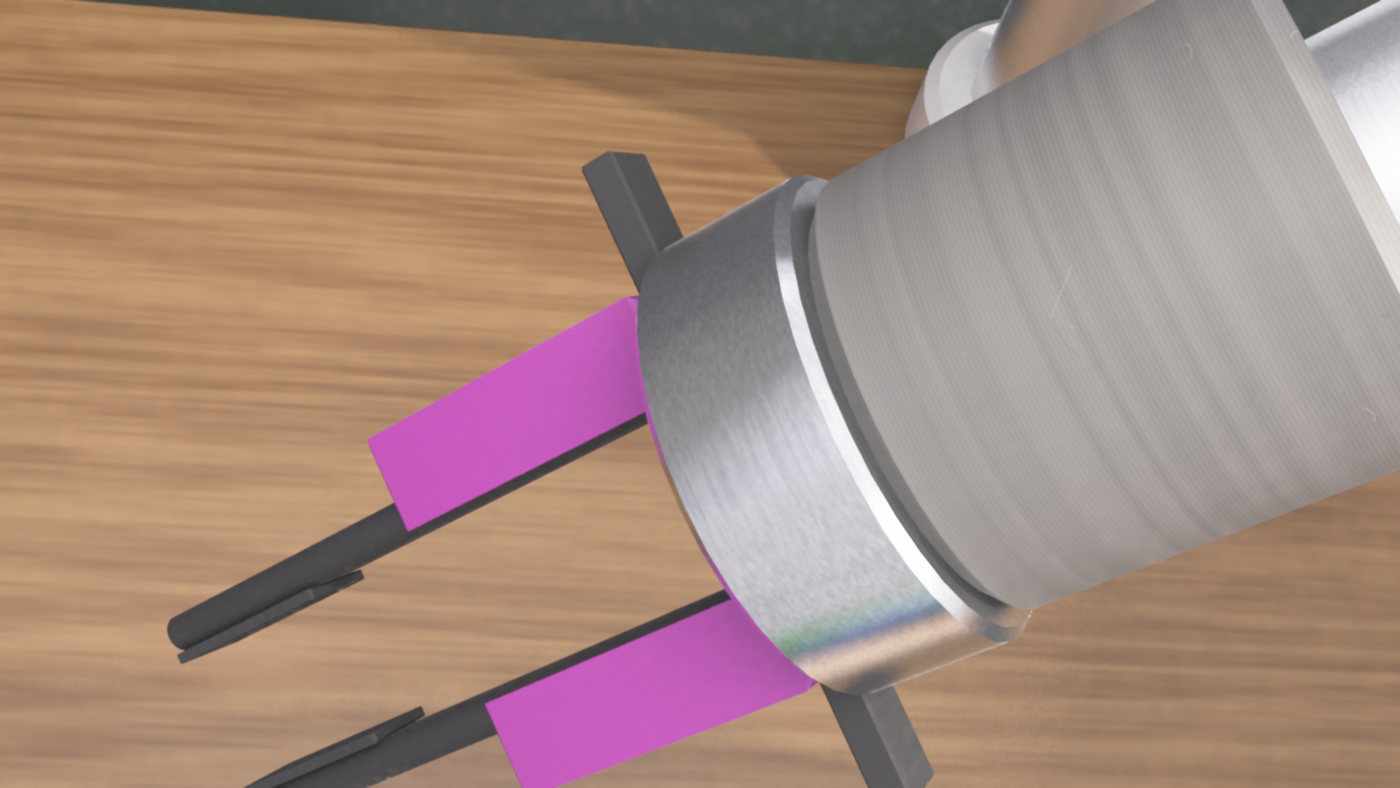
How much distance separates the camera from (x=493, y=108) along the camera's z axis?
0.48 metres

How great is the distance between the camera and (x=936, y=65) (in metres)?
0.47

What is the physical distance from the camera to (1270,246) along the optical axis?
0.506 ft

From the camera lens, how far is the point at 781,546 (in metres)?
0.18

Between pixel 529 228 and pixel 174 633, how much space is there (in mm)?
230

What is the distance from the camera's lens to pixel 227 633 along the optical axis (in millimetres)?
255

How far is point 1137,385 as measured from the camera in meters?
0.16

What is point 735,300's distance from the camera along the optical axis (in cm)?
18.4

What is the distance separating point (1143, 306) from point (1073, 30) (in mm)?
262

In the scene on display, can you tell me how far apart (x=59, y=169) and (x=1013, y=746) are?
345mm

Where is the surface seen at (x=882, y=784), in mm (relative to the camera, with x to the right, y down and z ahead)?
(27, 57, 209)

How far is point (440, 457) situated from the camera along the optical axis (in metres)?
0.23

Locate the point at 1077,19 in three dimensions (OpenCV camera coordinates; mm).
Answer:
(105, -104, 395)

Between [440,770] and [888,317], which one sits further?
[440,770]

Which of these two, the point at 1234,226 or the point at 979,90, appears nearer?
the point at 1234,226

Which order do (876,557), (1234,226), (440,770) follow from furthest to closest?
(440,770) > (876,557) > (1234,226)

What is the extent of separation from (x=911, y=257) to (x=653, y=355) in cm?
3.7

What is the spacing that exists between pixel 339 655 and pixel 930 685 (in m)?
0.17

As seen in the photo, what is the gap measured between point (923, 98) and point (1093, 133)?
0.30 m

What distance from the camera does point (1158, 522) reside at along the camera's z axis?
175mm

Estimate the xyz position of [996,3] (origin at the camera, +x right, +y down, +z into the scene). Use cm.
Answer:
(11.4, -15.0, 54.7)

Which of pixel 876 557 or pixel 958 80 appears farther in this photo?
pixel 958 80

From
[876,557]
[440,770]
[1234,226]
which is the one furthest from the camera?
[440,770]
